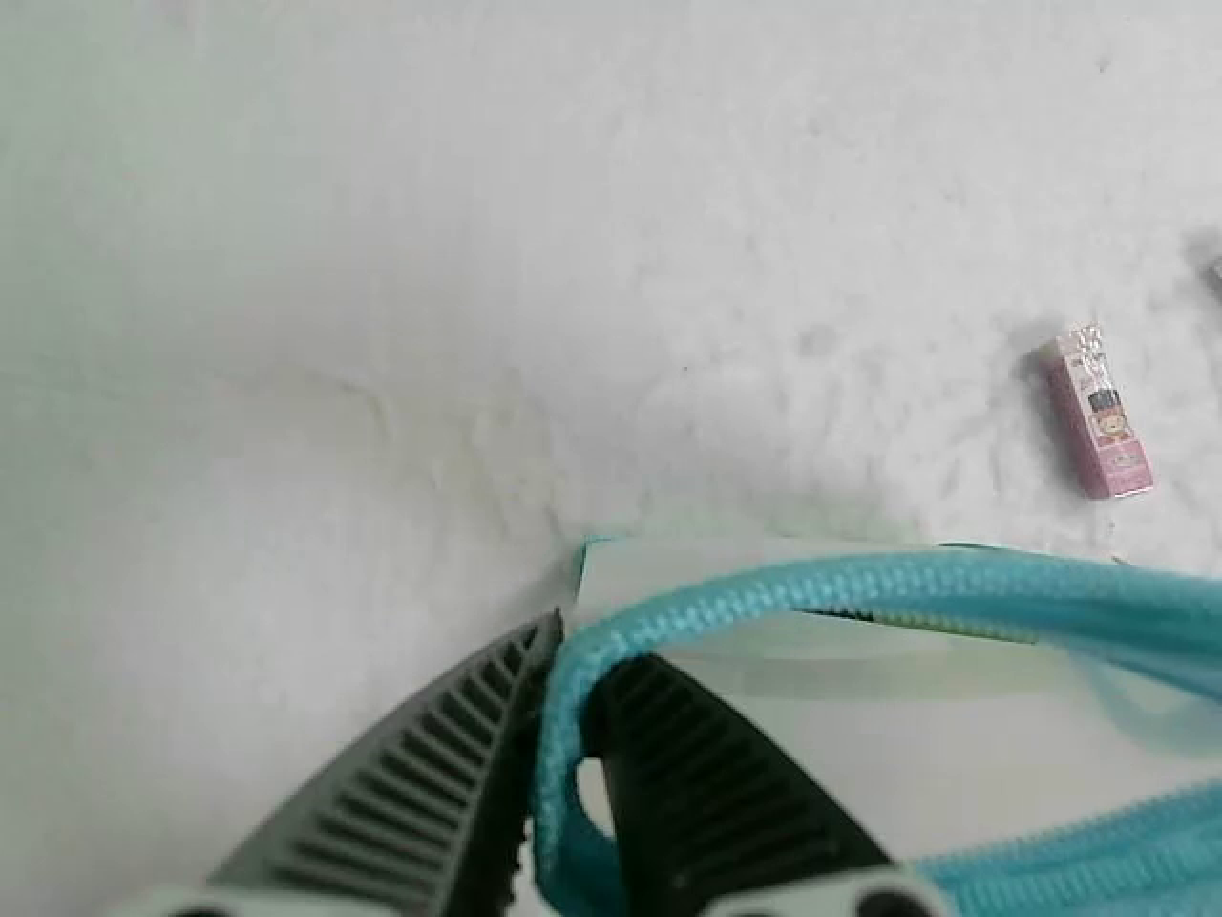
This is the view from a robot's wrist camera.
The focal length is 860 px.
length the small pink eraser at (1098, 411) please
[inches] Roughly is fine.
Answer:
2 in
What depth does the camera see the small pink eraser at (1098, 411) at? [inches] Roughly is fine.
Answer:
12 in
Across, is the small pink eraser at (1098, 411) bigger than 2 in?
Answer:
No
